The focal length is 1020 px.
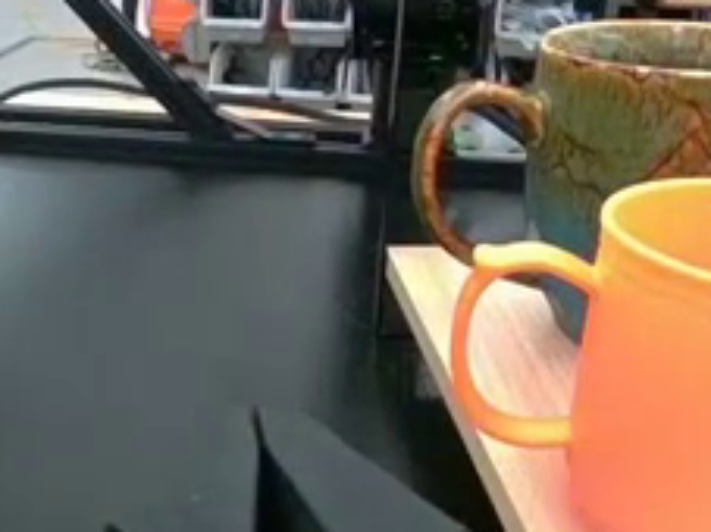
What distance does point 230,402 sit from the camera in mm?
436

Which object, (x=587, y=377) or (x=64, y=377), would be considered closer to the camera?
(x=587, y=377)

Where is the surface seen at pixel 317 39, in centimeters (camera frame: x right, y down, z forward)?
(-8.7, -47.9, 217.4)

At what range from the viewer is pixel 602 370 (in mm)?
283

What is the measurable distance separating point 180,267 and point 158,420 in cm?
15.9

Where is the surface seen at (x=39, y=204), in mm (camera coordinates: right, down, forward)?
(-202, -39, 626)

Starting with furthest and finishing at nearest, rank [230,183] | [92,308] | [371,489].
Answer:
[230,183]
[92,308]
[371,489]

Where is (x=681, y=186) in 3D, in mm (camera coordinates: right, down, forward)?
(89, -23, 311)

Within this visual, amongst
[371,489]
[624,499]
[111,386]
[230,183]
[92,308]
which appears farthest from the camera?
[230,183]

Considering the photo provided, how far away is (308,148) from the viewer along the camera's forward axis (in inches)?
29.08

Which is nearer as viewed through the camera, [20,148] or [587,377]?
[587,377]

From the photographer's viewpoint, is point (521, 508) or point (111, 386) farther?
point (111, 386)

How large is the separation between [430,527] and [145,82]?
2.227 feet

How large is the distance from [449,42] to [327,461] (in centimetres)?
61.9

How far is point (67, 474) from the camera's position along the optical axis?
372mm

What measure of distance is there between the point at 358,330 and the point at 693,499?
256 millimetres

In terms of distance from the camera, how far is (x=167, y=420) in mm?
416

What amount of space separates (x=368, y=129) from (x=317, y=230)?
0.153 metres

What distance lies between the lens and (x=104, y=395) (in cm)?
42.5

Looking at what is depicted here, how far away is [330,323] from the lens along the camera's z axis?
0.515 meters

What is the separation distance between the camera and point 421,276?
1.523 ft

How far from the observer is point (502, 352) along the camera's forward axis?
0.408 m

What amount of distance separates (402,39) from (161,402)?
0.346 metres
